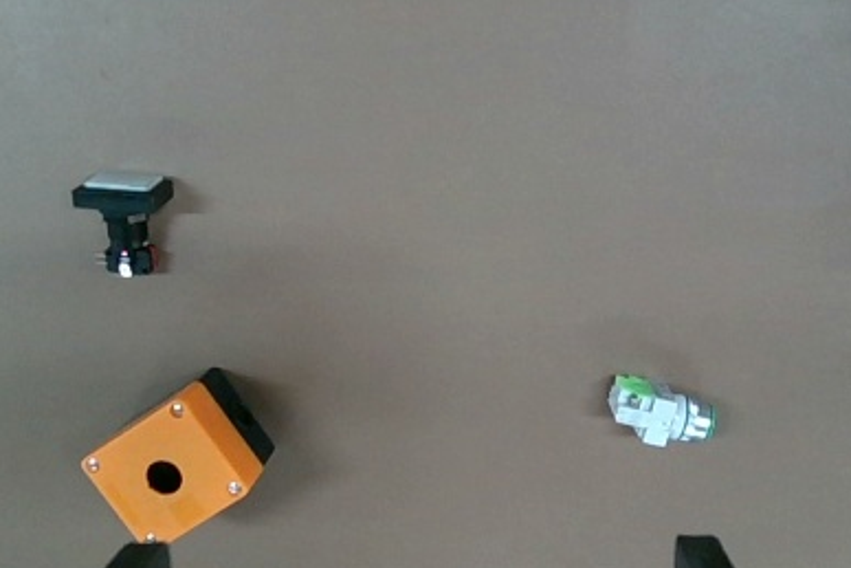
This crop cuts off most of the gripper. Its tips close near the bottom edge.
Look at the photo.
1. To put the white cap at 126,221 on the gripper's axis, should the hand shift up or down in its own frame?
In gripper coordinates, pointing straight at the white cap at 126,221 requires the gripper to move up.
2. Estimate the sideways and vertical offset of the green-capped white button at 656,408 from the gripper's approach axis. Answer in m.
You'd move 0.118 meters to the right and 0.077 meters down.
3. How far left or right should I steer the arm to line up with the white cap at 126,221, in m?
About 0.210 meters to the left.
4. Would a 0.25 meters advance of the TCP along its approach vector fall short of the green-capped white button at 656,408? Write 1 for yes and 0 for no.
1
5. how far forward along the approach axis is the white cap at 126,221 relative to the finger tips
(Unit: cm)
Close to 36.6 centimeters.
